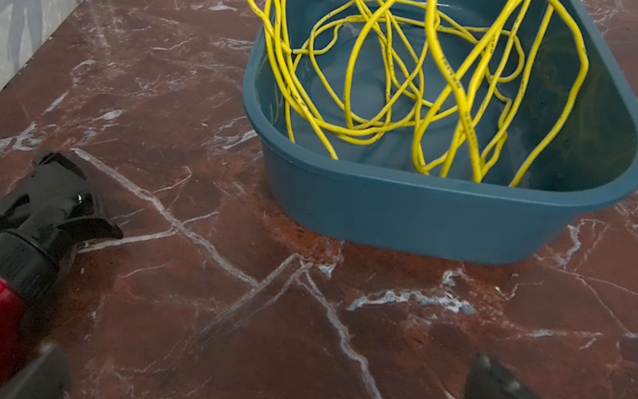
Prompt: The surface at (407, 62) vs the surface at (305, 322): is the first one nearer the camera?
Response: No.

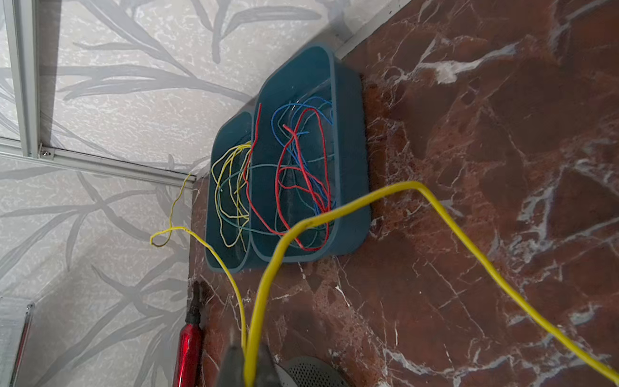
Prompt: The surface at (141, 150) vs the surface at (313, 67): is the first one nearer the camera?
Response: No.

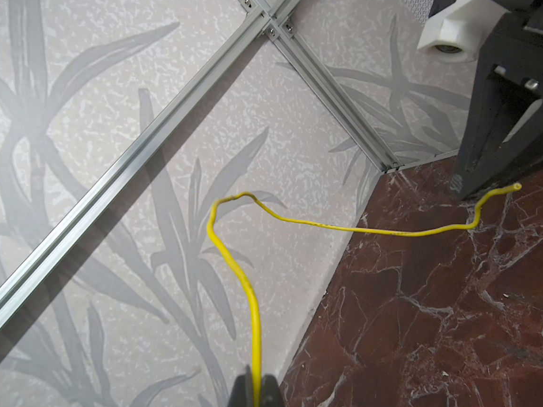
Prompt: The surface at (347, 38) vs the surface at (423, 223): is the first one nearer the camera?
Response: No.

